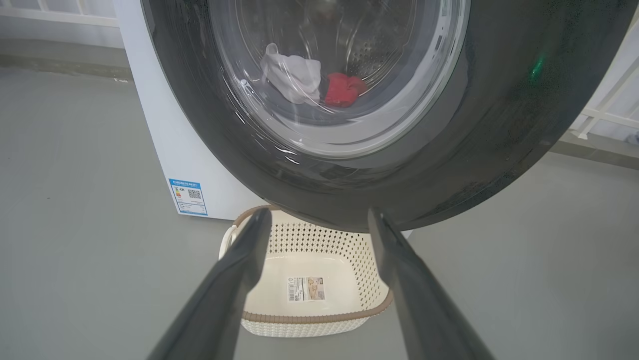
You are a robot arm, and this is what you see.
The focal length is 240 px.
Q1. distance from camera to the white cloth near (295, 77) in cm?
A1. 45.8 cm

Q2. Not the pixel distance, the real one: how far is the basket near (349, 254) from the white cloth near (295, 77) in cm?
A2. 40.4 cm

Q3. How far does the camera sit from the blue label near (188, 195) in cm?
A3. 56.5 cm

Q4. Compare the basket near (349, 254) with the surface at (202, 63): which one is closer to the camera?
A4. the surface at (202, 63)

